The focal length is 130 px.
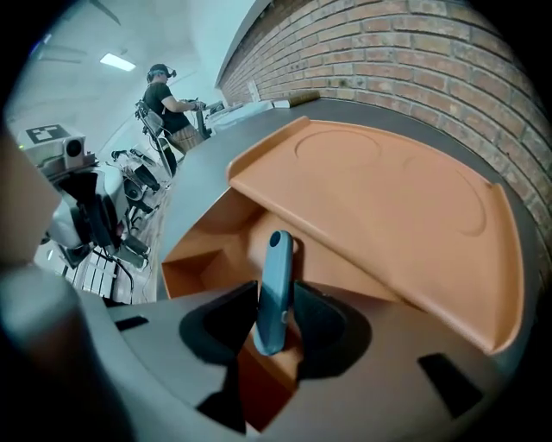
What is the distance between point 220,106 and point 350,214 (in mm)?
4023

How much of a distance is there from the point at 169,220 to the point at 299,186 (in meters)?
0.313

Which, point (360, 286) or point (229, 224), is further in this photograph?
point (229, 224)

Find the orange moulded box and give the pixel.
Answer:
[405, 207]

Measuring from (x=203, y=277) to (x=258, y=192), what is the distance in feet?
0.429

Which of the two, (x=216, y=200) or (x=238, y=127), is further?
(x=238, y=127)

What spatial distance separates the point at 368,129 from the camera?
0.102 m

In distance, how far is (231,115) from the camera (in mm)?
1049

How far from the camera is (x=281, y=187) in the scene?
0.298ft

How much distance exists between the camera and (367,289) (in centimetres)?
8.5

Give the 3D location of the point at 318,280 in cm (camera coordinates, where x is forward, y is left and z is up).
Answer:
(10.5, -3.7, -5.4)

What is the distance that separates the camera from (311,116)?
1.191 feet

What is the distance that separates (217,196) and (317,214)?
0.221 metres

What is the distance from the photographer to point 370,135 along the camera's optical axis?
0.324ft

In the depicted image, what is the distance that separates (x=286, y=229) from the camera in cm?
13.9

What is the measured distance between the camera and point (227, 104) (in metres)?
2.346

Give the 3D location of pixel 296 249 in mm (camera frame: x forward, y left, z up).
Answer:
(125, -19, -30)

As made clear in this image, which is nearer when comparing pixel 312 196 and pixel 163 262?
pixel 312 196
